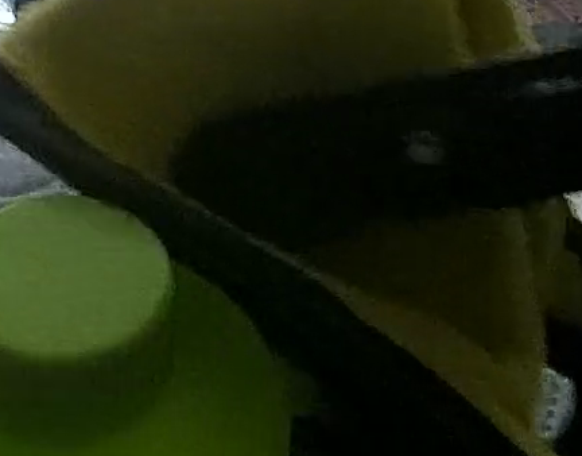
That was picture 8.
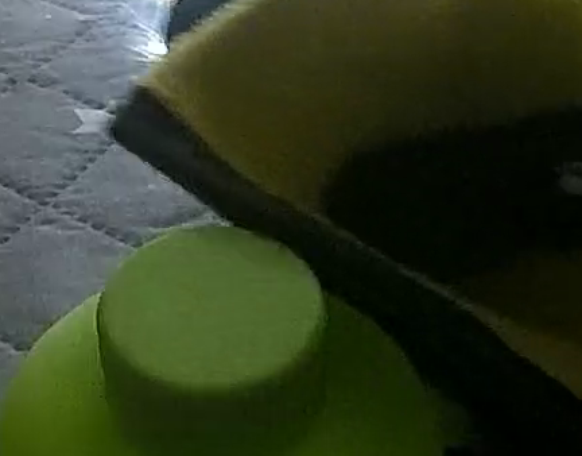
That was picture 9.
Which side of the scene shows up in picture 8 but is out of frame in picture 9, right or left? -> Right
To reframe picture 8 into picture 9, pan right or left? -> Left
